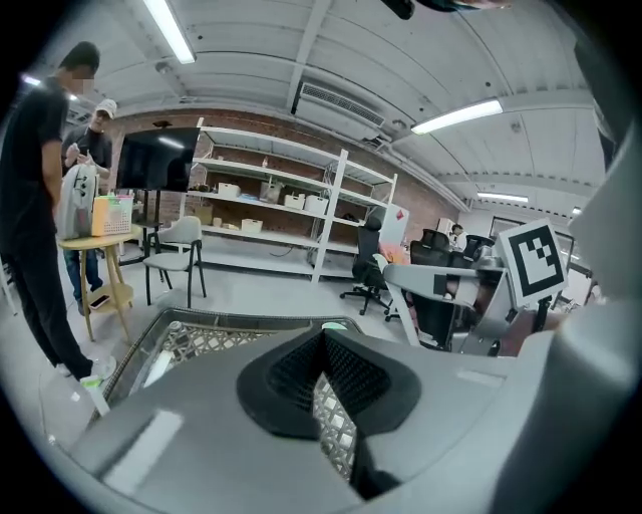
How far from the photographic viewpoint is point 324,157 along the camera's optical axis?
1935mm

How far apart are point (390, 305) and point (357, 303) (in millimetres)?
523

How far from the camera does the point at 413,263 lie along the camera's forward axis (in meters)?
1.487

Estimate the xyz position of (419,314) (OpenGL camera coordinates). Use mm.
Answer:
(130, -79, -166)

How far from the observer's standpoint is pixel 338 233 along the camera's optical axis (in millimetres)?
2899

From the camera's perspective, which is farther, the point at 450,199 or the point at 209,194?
the point at 450,199

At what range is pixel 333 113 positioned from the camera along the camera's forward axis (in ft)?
5.758

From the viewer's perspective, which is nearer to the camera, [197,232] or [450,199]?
[197,232]

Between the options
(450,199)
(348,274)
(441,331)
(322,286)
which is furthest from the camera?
(450,199)

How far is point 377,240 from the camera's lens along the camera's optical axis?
211.8cm

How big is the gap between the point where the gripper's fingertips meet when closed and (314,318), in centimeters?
41.5

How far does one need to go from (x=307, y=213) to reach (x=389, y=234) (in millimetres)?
1532

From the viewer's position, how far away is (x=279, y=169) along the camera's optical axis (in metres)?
2.275

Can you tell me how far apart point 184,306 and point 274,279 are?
1.197m

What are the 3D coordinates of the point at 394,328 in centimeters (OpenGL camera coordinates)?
(89.3, -88.7, -156.9)

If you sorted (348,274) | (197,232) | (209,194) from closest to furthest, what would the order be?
(197,232) < (209,194) < (348,274)

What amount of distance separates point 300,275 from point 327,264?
584 mm

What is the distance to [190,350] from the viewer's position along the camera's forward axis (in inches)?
9.81

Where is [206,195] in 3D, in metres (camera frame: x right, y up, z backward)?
(-1.411, 0.732, -1.575)

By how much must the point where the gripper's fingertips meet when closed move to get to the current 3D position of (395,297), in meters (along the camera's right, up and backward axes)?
(0.087, -0.001, -0.061)

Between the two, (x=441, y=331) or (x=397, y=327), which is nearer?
(x=441, y=331)

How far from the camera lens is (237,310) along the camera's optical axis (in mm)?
1309

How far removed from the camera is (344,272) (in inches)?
101.94

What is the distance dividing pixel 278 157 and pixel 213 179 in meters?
1.119

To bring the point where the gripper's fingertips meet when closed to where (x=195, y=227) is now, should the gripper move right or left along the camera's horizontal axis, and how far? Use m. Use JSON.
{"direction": "left", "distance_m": 1.166}

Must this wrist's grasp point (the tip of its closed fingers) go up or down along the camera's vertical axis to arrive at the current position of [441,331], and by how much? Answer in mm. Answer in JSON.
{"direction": "down", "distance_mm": 44}

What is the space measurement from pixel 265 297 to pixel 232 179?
6.307ft
